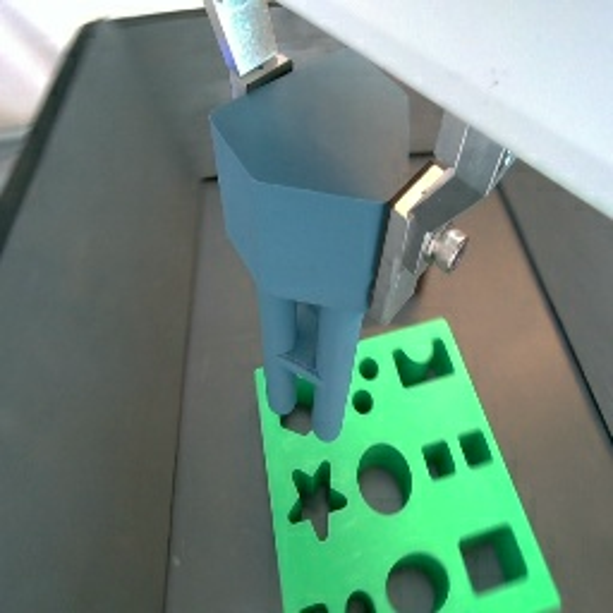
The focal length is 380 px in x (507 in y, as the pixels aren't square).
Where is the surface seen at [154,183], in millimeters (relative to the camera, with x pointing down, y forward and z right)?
(-140, 552, -214)

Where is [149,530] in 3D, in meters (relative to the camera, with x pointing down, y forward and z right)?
(0.168, 0.376, -0.151)

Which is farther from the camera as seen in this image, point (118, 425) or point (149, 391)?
point (149, 391)

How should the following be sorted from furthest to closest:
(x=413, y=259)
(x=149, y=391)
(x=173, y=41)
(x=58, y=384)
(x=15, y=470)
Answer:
(x=173, y=41) → (x=149, y=391) → (x=58, y=384) → (x=15, y=470) → (x=413, y=259)

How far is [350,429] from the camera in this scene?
387 mm

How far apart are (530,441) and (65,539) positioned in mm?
477

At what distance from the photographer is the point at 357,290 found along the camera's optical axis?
15.0cm

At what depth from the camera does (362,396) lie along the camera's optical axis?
414mm

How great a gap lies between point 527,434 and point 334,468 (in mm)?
236

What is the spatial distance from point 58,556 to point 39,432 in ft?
0.27

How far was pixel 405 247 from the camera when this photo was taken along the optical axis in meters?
0.12

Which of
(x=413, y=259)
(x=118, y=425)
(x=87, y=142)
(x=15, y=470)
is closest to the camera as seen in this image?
(x=413, y=259)

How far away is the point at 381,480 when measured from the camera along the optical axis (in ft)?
1.34

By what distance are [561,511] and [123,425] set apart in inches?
18.31

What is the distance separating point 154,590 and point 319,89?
0.37 m

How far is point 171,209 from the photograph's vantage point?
0.56 m

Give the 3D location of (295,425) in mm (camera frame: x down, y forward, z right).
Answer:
(103, 443, -4)

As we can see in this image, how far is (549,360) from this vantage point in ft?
1.54

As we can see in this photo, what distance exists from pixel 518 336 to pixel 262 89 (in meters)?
0.46

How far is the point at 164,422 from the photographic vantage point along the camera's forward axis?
42.9 cm

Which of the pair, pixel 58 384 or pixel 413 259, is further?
pixel 58 384

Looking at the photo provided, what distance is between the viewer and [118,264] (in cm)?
45.6

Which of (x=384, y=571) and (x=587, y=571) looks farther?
(x=587, y=571)
